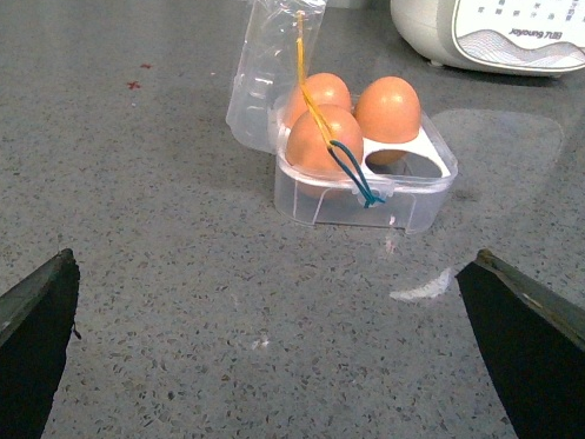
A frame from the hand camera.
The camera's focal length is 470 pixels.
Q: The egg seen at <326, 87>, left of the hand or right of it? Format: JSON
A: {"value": "right"}
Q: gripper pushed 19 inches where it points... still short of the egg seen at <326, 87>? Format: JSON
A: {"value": false}
